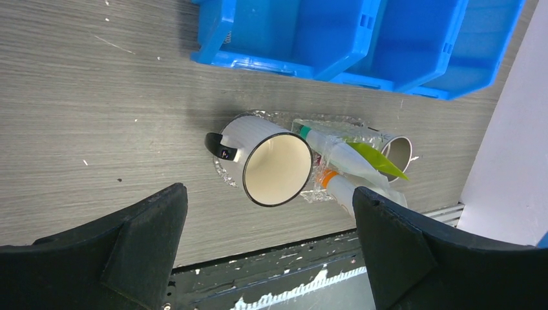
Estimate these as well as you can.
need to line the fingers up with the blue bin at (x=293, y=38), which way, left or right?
right
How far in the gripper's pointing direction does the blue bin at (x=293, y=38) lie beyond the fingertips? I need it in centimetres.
27
